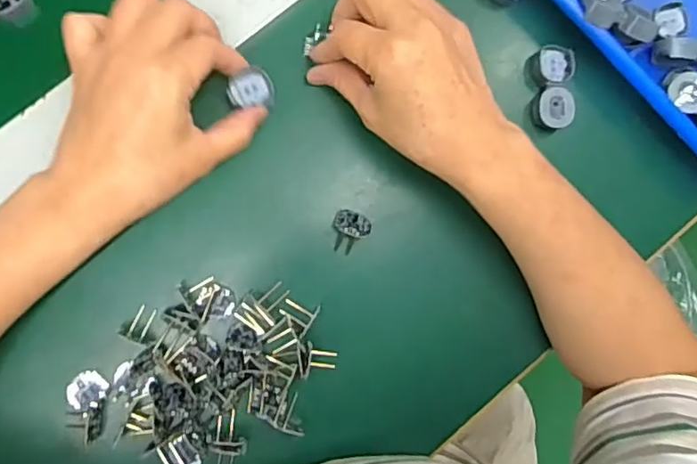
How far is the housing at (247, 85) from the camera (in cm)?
38.0
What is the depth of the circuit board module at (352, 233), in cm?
39.8
